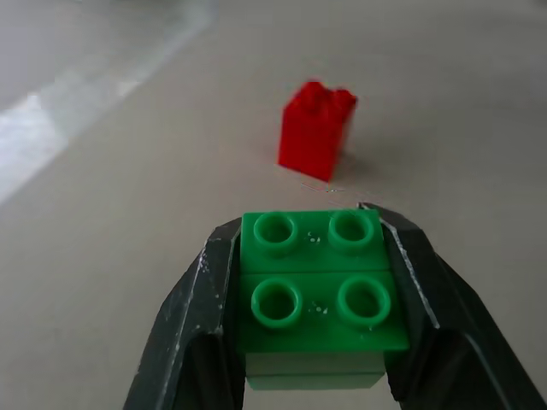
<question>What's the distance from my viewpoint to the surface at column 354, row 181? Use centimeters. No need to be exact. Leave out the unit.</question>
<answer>19</answer>
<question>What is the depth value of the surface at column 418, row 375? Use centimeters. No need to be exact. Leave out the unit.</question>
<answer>6</answer>
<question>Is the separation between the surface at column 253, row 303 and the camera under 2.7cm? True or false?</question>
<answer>False</answer>
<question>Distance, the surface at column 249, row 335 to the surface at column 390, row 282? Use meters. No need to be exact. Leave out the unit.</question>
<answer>0.03</answer>
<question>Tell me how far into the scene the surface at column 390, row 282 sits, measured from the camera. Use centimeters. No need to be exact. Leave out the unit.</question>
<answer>7</answer>
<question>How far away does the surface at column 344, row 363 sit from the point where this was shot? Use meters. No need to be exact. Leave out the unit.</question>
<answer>0.07</answer>
